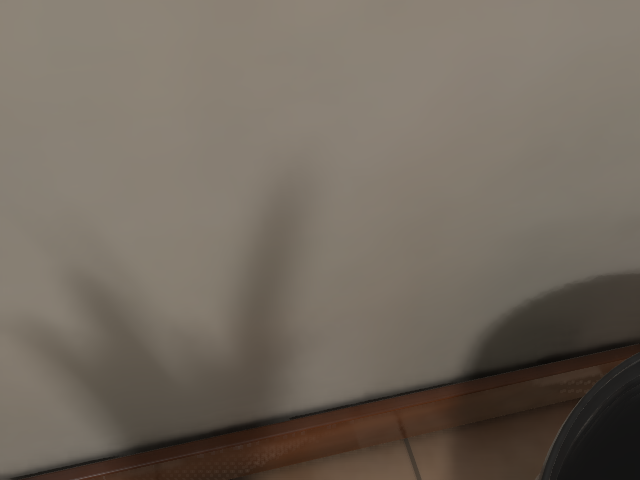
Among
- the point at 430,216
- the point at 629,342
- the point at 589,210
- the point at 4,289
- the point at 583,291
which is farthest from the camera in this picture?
the point at 629,342

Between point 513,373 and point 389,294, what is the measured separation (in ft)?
0.595

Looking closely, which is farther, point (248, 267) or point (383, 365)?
point (383, 365)

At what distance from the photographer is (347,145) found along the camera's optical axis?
0.232 metres

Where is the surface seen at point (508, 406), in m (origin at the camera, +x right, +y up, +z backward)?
(0.156, -0.138, -0.488)

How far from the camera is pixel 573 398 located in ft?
1.688

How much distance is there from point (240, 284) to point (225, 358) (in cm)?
7.2

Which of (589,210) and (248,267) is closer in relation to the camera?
(248,267)

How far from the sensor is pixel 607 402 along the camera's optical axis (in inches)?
9.70

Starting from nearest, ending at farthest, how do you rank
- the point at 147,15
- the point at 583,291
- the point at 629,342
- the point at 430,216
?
the point at 147,15
the point at 430,216
the point at 583,291
the point at 629,342

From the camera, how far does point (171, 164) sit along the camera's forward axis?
218 mm

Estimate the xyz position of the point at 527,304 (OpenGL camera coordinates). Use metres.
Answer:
(0.134, -0.042, -0.380)

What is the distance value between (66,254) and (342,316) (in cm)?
15.4

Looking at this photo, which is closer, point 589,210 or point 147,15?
point 147,15

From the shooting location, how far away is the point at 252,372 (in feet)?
1.184

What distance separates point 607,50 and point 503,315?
0.655ft

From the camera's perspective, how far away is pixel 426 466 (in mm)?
474

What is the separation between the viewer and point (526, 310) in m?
0.387

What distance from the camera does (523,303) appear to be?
37.8 cm

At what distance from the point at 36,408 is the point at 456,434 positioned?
0.324 m

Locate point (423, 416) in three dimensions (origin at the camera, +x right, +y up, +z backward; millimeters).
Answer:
(80, -137, -457)

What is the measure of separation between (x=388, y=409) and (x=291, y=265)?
194 millimetres

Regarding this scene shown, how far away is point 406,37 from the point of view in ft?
0.655
